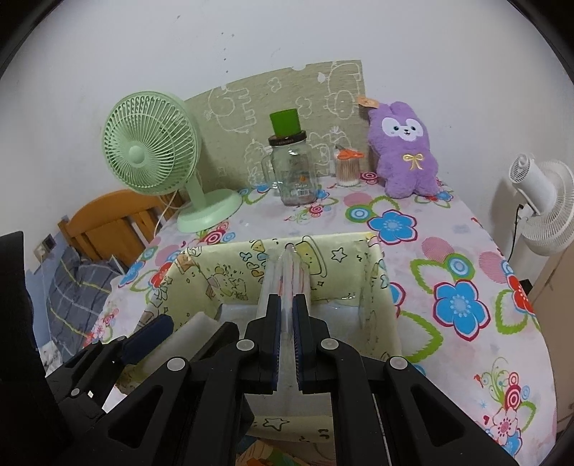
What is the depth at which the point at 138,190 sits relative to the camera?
362mm

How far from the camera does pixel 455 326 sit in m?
0.173

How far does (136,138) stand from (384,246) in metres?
0.435

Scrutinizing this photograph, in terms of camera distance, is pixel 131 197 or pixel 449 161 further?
pixel 131 197

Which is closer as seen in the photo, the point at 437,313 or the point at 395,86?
the point at 437,313

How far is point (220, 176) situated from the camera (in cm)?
56.7

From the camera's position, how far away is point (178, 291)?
20.1cm

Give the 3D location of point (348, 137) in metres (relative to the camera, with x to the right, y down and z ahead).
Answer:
(0.150, -0.255, 0.462)

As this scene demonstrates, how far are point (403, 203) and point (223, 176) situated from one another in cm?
45.1

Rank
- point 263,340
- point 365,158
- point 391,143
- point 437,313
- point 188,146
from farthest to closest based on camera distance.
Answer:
point 365,158 → point 391,143 → point 188,146 → point 437,313 → point 263,340

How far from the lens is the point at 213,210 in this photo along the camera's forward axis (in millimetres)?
468

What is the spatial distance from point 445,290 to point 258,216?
357mm

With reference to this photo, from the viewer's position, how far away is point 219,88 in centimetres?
41.1

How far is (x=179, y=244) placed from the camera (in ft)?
1.416

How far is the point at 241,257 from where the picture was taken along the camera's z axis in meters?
0.205

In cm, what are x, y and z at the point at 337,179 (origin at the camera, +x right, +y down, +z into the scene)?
(11.8, -14.9, 47.2)

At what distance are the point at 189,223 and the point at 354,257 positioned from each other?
1.278 feet

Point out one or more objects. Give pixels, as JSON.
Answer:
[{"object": "clear packet", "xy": [287, 269]}]
